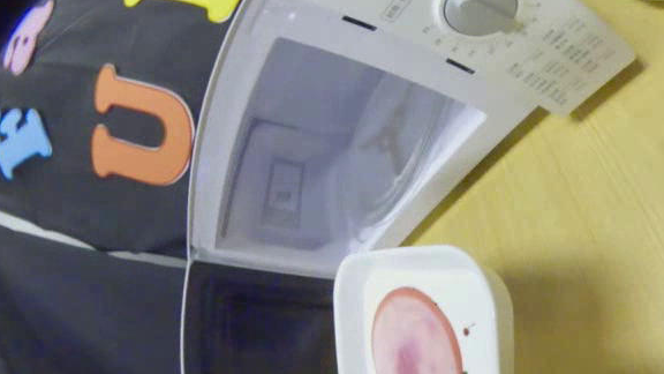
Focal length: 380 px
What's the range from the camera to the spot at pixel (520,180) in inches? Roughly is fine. 11 in
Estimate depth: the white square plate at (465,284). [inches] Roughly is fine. 6 in
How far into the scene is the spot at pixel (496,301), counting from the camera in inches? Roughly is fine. 5 in
